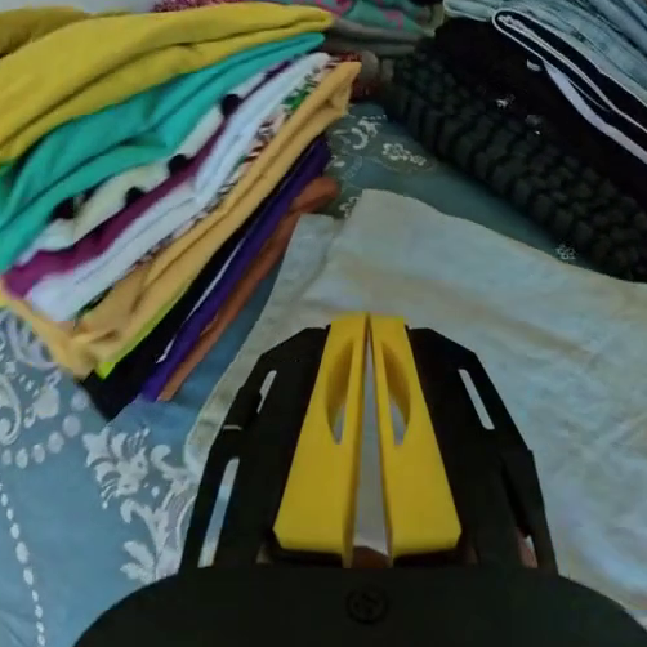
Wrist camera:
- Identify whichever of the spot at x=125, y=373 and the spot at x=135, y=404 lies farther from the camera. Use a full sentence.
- Between the spot at x=125, y=373 and the spot at x=135, y=404, the greater distance from the camera belongs to the spot at x=135, y=404.
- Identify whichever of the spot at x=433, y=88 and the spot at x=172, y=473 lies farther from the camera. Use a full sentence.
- Between the spot at x=433, y=88 and the spot at x=172, y=473, the greater distance from the camera belongs to the spot at x=433, y=88.
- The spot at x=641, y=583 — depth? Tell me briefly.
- The spot at x=641, y=583 sits 8.4 in from the camera.
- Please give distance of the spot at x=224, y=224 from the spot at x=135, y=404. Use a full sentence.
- A straight line from the spot at x=224, y=224 to the spot at x=135, y=404 would be 7.9 in long.
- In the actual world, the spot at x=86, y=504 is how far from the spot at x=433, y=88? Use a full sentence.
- The spot at x=86, y=504 and the spot at x=433, y=88 sit about 26.3 in from each other.
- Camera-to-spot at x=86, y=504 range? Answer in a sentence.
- The distance between the camera and the spot at x=86, y=504 comes out to 11.4 in.
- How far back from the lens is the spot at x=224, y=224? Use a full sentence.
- The spot at x=224, y=224 has a depth from the camera of 11.4 in.
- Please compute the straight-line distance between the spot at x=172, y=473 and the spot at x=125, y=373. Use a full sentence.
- The Euclidean distance from the spot at x=172, y=473 to the spot at x=125, y=373 measures 4.0 in.
